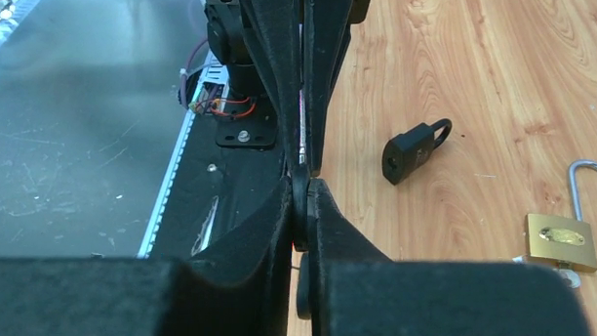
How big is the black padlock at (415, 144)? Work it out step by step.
True size: about 8.9 cm
Edges: (382, 170), (448, 119)
Apparent size = sqrt((448 - 382)^2 + (170 - 119)^2) = 83 px
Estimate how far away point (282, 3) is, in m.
0.147
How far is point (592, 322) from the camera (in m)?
0.347
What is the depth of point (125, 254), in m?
0.408
